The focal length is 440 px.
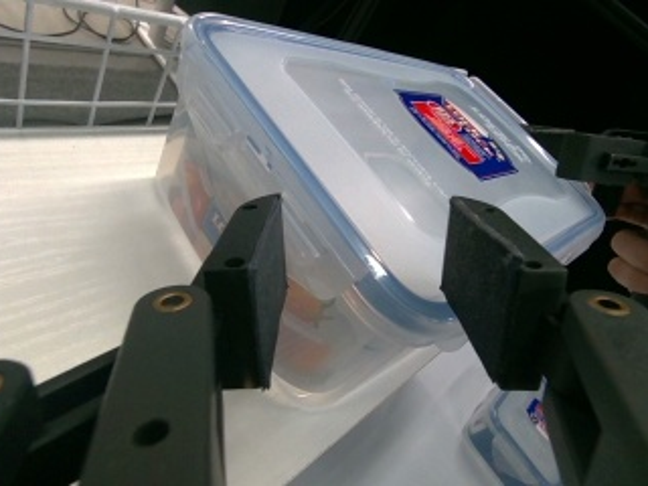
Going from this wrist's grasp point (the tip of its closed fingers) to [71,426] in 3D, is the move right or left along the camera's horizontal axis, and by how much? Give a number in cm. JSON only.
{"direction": "left", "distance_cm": 5.0}

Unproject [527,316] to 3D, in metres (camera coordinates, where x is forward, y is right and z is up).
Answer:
(0.081, 0.038, -0.014)

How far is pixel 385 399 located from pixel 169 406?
15.65 inches

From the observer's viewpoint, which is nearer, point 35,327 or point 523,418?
point 35,327

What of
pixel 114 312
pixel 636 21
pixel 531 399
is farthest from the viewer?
pixel 636 21

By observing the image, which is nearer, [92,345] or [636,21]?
[92,345]

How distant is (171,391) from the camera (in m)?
0.06

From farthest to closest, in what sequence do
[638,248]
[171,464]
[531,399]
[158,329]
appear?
[531,399] > [638,248] > [158,329] > [171,464]

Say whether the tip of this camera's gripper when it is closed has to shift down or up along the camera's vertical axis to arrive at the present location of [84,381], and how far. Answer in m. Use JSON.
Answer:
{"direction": "down", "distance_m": 0.020}

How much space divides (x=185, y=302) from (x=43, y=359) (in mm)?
277

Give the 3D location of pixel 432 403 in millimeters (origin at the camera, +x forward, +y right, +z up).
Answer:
(450, 112, -166)

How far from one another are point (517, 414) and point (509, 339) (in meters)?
0.42

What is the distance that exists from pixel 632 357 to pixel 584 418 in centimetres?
1.6

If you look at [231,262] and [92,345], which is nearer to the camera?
[231,262]

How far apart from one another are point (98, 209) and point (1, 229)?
75 mm

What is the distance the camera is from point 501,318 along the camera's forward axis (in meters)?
0.08

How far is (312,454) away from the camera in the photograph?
13.36 inches

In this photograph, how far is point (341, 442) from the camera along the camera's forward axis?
1.218ft

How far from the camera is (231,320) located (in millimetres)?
83

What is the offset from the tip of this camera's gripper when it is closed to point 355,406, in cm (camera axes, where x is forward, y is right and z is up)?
(27.2, 1.5, -14.0)

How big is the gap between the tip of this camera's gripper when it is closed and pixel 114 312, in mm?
290

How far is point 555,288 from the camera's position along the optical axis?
0.257 feet

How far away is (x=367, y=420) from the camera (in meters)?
0.40

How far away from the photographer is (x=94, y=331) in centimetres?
32.0

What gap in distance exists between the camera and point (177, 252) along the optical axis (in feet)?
1.33

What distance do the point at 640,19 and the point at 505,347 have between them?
1.21 m

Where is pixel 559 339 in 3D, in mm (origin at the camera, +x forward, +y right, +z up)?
(76, 42, -17)
